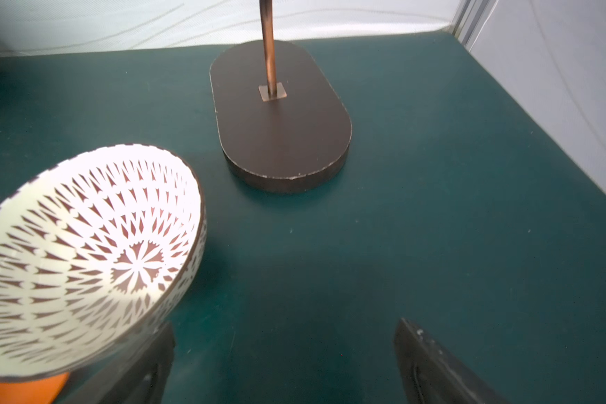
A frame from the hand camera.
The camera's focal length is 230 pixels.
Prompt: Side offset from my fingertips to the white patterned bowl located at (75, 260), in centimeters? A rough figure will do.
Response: 13 centimeters to the left to line up with the white patterned bowl located at (75, 260).

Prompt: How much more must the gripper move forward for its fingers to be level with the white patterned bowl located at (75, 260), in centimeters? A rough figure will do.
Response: The white patterned bowl located at (75, 260): 5 centimeters.

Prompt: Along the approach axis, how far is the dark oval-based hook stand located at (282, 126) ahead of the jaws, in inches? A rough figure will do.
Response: That'd be 7 inches.

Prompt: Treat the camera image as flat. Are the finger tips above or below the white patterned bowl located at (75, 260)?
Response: The finger tips appear below the white patterned bowl located at (75, 260) in the camera image.

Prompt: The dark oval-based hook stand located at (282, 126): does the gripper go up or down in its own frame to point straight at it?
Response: To aim directly at the dark oval-based hook stand located at (282, 126), the end effector must shift, in its own frame, up.

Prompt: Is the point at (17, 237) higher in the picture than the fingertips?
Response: Yes.

